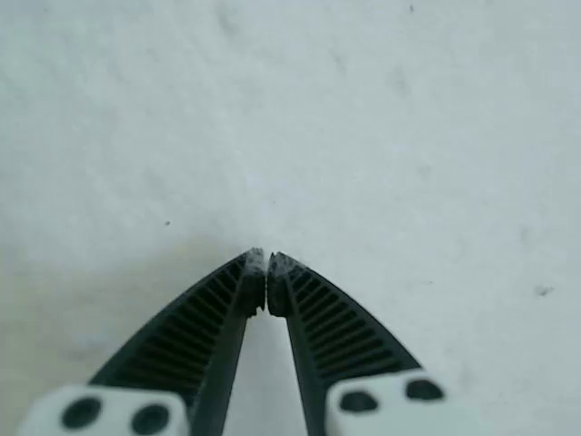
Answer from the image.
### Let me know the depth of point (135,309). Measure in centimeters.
15.4 cm

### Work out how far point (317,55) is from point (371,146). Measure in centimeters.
4.3 cm

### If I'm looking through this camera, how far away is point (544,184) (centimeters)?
18.0 cm

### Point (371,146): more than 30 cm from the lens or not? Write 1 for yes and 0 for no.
0

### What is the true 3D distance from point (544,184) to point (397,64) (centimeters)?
8.2 cm

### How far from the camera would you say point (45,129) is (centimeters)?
15.2 cm

